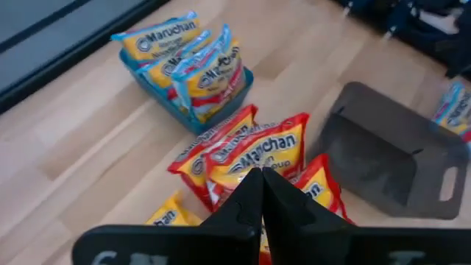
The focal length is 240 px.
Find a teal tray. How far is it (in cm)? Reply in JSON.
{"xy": [196, 127], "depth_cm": 34.0}
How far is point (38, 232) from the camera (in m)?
0.312
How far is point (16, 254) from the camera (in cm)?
30.0
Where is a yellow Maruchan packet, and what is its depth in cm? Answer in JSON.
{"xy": [151, 43], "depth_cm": 35.2}
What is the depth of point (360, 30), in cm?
52.9
